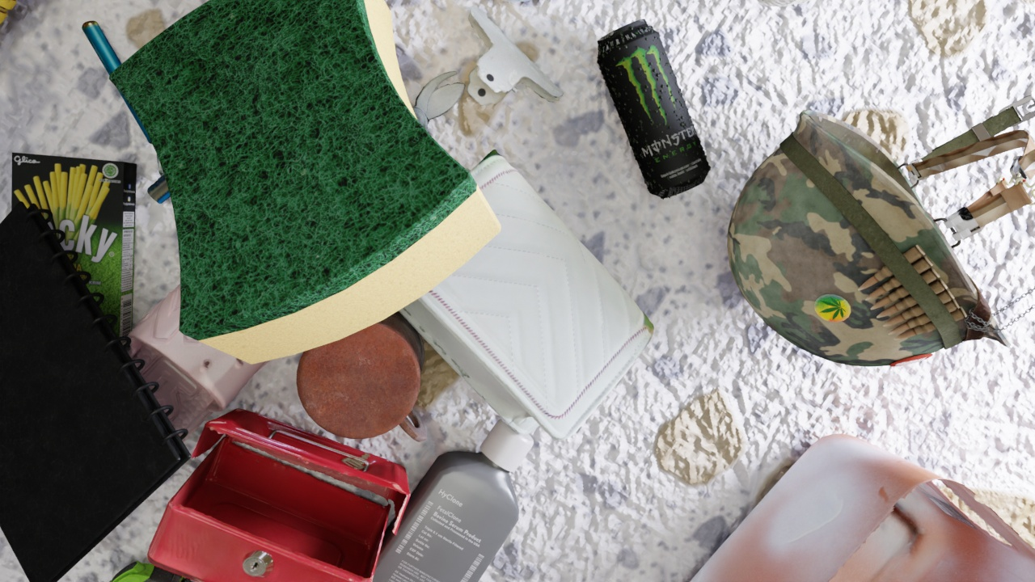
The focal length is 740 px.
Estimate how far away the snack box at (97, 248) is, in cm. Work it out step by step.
Edges: (120, 161), (120, 335)
Physical size ~ 13.6 cm
Size in pixels = 335 - 161 = 174 px
Distance from the camera = focal length * physical size / size in pixels = 740 * 13.6 / 174 = 57.8 cm
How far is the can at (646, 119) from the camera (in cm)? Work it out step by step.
Edges: (618, 28), (683, 192)
Physical size ~ 14.3 cm
Size in pixels = sqrt((683 - 618)**2 + (192 - 28)**2) = 176 px
Distance from the camera = focal length * physical size / size in pixels = 740 * 14.3 / 176 = 60.1 cm
